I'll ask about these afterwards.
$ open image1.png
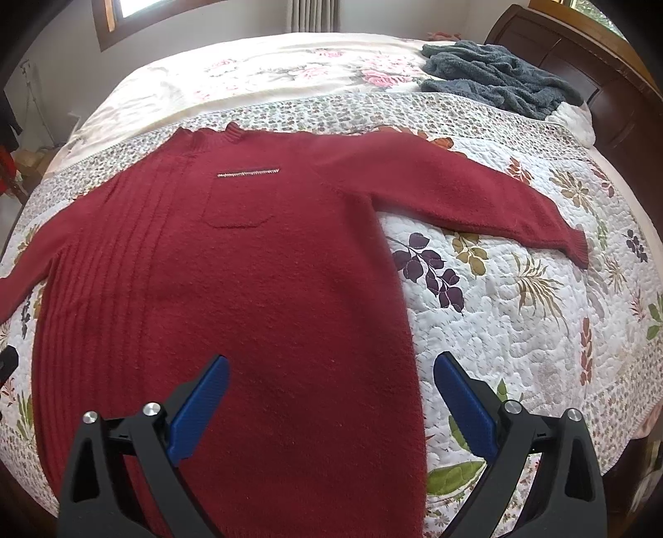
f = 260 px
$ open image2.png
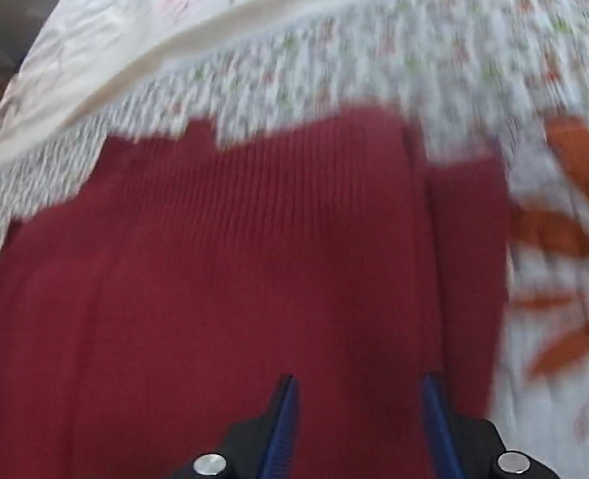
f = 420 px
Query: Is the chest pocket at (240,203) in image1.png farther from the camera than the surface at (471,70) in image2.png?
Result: yes
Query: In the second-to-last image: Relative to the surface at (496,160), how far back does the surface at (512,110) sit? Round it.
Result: approx. 12 centimetres
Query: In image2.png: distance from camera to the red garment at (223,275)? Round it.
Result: approx. 25 centimetres
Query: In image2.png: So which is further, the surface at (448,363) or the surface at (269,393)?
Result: the surface at (269,393)
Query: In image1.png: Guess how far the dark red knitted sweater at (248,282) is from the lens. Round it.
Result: approx. 22 centimetres
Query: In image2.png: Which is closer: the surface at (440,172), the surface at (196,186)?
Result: the surface at (440,172)
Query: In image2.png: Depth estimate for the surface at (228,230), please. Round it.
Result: approx. 26 centimetres
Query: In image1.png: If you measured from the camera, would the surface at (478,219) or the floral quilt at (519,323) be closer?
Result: the floral quilt at (519,323)
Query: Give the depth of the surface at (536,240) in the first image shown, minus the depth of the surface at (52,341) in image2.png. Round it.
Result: -6 centimetres
